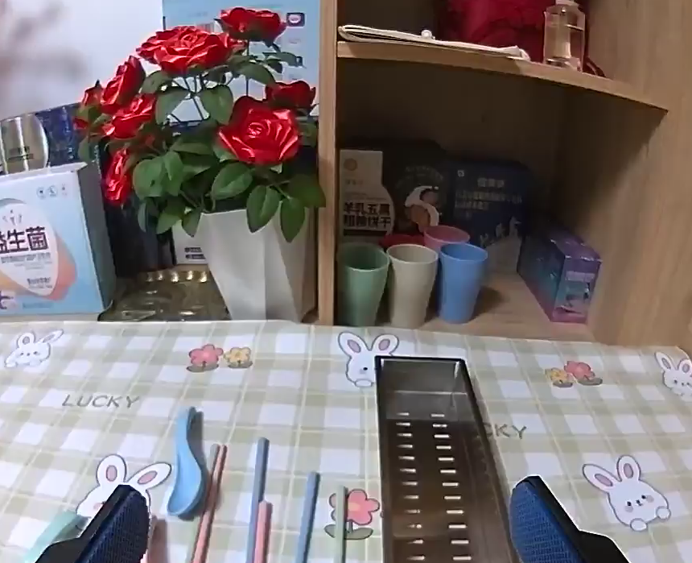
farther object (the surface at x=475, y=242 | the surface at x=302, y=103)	The surface at x=475, y=242
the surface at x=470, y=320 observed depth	73 cm
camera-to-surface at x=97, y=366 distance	55 cm
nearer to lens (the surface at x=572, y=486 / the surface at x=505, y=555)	The surface at x=505, y=555
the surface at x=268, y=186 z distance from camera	53 cm
